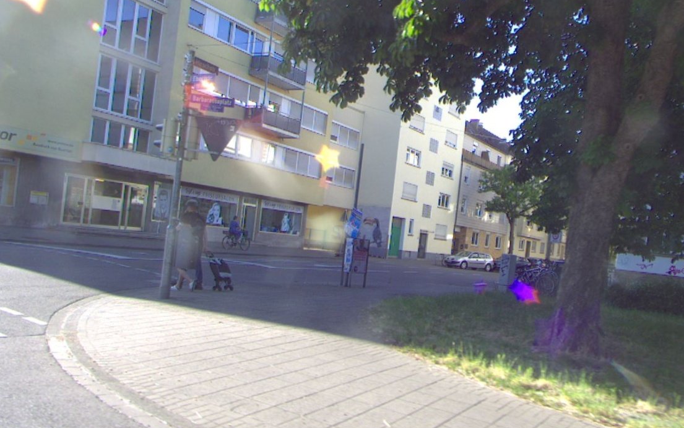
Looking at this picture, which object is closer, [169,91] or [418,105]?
[418,105]

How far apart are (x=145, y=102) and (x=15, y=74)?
7.85 metres

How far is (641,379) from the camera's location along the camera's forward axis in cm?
684

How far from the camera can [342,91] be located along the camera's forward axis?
11809 mm

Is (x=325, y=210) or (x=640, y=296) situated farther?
(x=325, y=210)

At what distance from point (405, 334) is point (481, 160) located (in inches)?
2201

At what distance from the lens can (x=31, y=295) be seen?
958cm

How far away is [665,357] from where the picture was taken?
9184mm

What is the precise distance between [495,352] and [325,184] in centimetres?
3927

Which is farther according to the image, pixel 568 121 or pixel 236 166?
pixel 236 166

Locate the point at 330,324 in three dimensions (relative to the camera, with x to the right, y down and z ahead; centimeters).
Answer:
(-15, 151, 861)

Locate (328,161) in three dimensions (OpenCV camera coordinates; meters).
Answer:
(-0.92, -3.77, 46.54)

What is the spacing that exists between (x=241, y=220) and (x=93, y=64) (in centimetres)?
1320

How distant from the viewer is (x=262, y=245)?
130 ft

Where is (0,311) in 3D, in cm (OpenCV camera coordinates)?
(-422, 118, 801)

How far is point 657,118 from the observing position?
7.61 meters

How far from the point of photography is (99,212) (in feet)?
109

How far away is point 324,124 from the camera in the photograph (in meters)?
44.1

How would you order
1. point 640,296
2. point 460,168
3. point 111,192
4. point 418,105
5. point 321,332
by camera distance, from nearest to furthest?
point 321,332, point 418,105, point 640,296, point 111,192, point 460,168

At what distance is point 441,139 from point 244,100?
22249 millimetres

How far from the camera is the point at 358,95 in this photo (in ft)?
39.8

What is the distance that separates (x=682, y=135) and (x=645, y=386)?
9.58 m

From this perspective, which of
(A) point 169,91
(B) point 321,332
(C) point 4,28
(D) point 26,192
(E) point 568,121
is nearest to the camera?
(B) point 321,332
